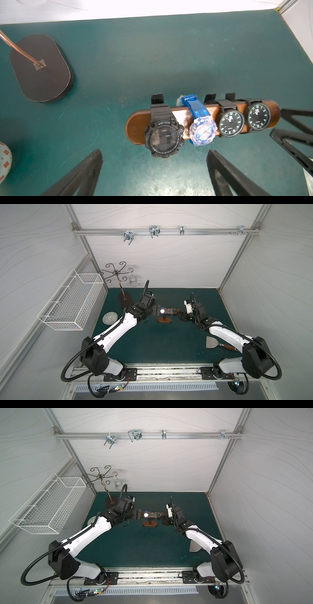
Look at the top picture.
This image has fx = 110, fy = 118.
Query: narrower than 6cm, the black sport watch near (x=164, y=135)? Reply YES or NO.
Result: YES.
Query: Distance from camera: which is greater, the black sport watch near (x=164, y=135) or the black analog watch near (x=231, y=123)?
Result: The black analog watch.
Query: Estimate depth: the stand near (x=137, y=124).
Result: 15.6cm.
